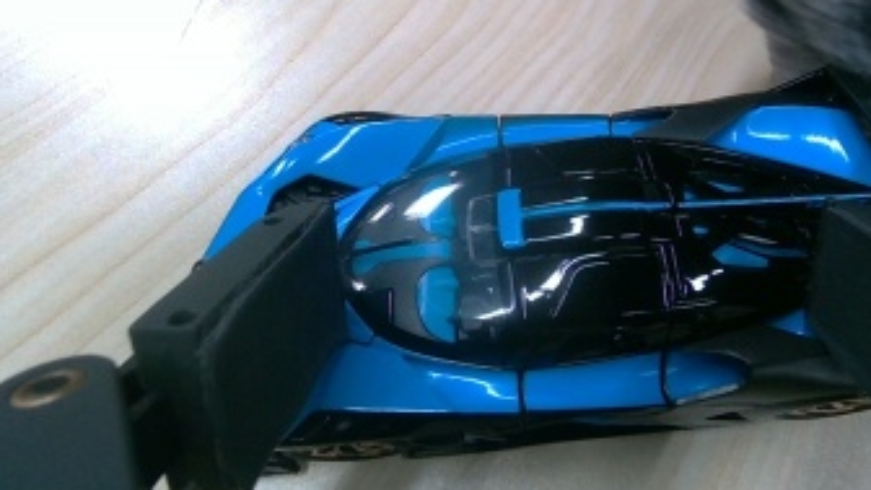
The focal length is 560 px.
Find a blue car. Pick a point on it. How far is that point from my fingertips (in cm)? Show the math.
Where the fingertips would meet: pixel (569, 232), depth ~ 11.4 cm
Blue car: pixel (576, 250), depth ~ 9.7 cm
Forward = object depth - fingertip depth = 9.7 - 11.4 = -1.7 cm
Right of the fingertips ~ 0.0 cm
Down from the fingertips ~ 0.2 cm
Total distance = sqrt(forward**2 + right**2 + down**2) = sqrt((-1.7)**2 + 0.0**2 + 0.2**2) = 1.7 cm
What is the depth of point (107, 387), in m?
0.059
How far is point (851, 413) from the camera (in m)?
0.113
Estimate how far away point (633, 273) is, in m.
0.096
